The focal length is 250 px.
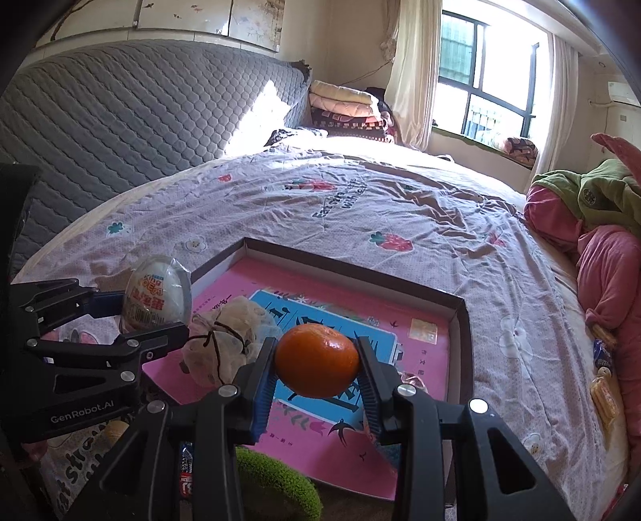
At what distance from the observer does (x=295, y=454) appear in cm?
14.2

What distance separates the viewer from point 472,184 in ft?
2.578

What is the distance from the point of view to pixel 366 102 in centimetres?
141.0

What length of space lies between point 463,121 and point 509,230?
9.696ft

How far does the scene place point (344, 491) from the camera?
10.2 centimetres

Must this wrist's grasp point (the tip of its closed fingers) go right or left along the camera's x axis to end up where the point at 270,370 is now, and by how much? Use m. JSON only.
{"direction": "left", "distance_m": 0.020}

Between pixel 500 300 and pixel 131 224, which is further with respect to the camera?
pixel 131 224

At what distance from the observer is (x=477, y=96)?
1.984m

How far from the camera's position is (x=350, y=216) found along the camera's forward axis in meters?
0.451

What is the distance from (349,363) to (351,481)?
0.360 ft

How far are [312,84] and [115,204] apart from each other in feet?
5.354

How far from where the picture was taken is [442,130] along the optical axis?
6.604 feet

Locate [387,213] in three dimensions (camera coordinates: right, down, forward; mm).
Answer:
(142, -137, 479)

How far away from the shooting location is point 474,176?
0.993m

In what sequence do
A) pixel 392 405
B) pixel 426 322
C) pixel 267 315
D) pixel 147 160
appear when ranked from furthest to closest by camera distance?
pixel 147 160
pixel 426 322
pixel 267 315
pixel 392 405

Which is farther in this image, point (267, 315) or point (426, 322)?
point (426, 322)

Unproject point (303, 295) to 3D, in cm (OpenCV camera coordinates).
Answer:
(-1.7, 1.8, 28.3)

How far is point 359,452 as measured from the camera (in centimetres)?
14.4

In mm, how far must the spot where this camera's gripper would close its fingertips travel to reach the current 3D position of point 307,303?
145

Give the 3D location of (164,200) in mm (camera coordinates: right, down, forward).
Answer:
(-358, -187, 472)

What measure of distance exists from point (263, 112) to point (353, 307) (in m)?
1.226

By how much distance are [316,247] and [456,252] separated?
25.5 centimetres

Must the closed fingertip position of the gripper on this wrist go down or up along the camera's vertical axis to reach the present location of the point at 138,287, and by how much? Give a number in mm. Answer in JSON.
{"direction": "up", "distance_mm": 32}

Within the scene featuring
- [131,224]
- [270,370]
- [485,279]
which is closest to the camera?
[270,370]

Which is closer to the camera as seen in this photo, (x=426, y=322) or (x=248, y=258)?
(x=426, y=322)

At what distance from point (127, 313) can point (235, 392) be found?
0.362 feet

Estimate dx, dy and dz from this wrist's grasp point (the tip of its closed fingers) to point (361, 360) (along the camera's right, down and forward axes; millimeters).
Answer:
(16, -4, -35)
